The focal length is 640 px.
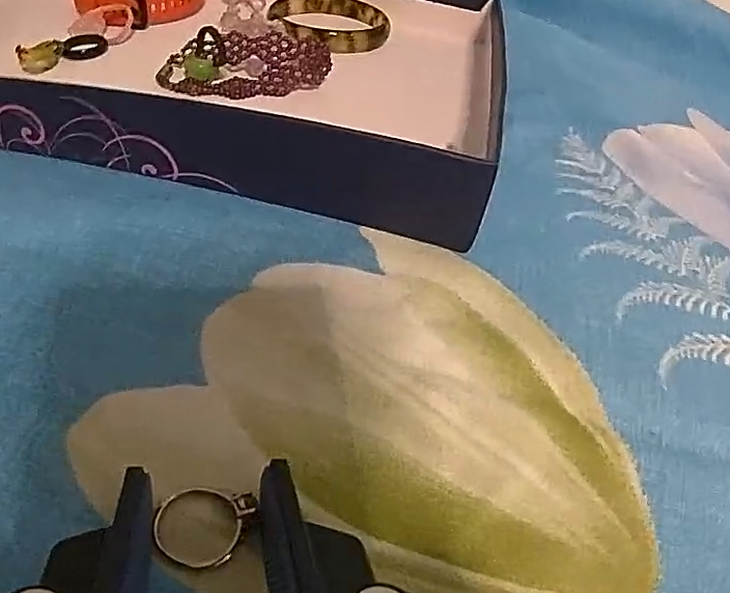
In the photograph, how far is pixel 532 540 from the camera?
0.419 feet

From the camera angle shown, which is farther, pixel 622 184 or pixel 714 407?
pixel 622 184

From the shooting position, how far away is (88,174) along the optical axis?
0.635ft

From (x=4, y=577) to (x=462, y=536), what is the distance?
3.69 inches

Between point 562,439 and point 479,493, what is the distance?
2.8 cm

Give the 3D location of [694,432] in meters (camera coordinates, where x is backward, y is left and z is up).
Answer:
(-0.156, -0.093, -0.035)

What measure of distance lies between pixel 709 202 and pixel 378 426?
194 mm

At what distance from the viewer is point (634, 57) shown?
38.2 cm

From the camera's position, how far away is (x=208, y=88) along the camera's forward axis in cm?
23.8

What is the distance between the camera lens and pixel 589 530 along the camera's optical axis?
131mm

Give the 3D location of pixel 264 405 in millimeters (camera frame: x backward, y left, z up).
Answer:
(-142, 22, -25)

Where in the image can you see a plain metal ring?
(195, 526)

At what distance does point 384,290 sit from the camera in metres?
0.174

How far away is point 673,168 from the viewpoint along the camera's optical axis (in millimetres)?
259

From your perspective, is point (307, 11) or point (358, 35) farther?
point (307, 11)

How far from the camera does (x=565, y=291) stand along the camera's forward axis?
0.187 metres

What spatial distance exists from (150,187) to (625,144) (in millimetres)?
203

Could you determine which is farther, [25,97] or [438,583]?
[25,97]
